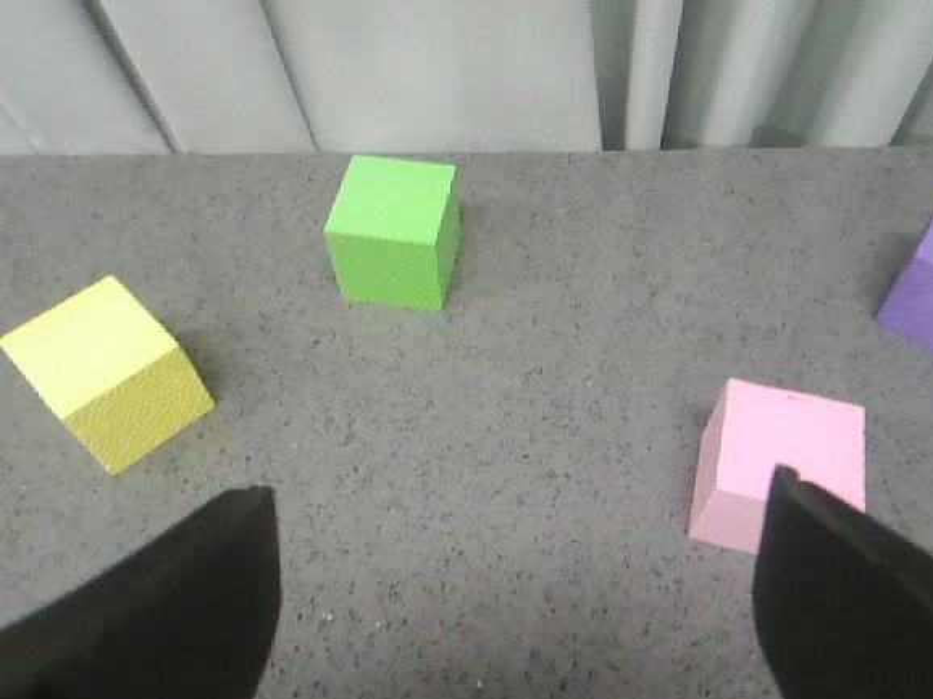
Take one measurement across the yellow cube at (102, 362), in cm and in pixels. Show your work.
True span ≈ 8.2 cm
Opposite edges: (57, 305), (163, 439)
Apparent span = sqrt((163 - 57)^2 + (439 - 305)^2) = 171 px
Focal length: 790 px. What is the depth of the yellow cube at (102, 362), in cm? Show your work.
Depth = focal length * true span / apparent span = 790 * 8.2 / 171 = 37.9 cm
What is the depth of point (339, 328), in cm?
45.7
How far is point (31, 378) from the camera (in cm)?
36.5
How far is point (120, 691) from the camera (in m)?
0.07
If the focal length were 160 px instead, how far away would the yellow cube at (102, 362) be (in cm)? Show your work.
Depth = focal length * true span / apparent span = 160 * 8.2 / 171 = 7.7 cm
